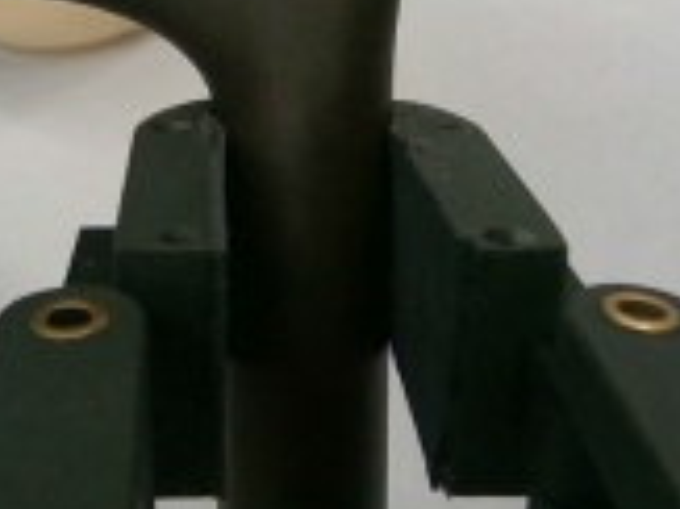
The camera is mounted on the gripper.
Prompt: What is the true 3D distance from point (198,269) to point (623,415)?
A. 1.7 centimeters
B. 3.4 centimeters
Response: B

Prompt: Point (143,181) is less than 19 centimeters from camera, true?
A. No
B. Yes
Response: B

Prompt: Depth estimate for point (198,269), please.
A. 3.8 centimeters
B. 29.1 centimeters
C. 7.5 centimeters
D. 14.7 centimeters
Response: C

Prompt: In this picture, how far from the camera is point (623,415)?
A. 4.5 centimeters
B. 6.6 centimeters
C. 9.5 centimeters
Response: B

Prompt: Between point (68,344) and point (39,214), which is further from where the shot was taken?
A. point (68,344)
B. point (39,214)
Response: B

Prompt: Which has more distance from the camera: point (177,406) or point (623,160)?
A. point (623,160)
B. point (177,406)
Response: A

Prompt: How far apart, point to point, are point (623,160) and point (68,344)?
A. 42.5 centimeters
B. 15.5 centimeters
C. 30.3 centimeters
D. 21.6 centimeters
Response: D

